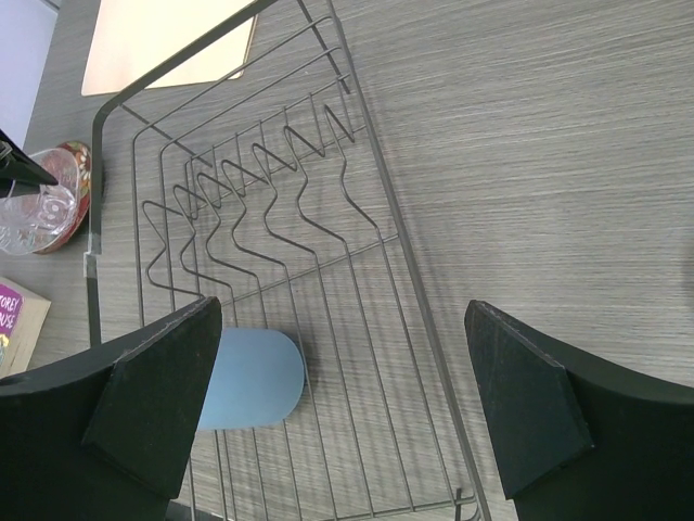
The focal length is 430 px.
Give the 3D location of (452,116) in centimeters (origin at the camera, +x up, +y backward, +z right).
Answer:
(12.2, -36.0, 8.9)

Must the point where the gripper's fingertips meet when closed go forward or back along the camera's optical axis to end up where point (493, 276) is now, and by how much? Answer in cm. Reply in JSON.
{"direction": "forward", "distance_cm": 16.8}

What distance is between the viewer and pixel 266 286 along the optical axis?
15.87 inches

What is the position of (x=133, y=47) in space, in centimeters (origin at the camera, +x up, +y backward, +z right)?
(29.5, -58.3, -29.8)

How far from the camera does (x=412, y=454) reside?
31.4cm

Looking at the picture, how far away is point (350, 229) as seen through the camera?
379 millimetres

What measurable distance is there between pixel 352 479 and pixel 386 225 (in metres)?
0.21

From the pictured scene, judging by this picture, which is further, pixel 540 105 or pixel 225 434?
pixel 225 434

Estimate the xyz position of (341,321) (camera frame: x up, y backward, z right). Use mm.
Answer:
(-53, -363, -7)

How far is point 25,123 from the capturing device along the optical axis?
685mm

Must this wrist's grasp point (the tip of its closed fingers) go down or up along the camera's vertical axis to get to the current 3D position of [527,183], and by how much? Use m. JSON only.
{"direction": "up", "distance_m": 0.076}

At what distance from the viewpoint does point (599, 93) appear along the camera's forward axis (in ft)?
1.03

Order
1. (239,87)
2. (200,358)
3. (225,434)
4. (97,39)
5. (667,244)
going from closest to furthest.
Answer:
(200,358), (667,244), (225,434), (239,87), (97,39)

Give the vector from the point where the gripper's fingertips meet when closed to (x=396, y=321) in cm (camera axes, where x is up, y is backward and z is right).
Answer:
(-3.2, -19.3, 4.1)

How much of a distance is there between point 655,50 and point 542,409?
33.5 cm

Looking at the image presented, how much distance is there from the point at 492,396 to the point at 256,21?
0.51 m

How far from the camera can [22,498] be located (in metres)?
0.07

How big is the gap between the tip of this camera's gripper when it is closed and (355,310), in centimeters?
21.1

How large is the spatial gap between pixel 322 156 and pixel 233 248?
0.13 m

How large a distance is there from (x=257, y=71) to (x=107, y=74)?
279mm

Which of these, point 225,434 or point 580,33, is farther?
point 225,434

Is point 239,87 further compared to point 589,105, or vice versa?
point 239,87

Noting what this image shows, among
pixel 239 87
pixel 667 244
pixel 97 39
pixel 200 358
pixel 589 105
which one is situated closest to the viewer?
pixel 200 358

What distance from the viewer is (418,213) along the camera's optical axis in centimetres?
35.4

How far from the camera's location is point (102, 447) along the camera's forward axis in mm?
81

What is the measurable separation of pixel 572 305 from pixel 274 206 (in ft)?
0.90

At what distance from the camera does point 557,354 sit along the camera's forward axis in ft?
0.31
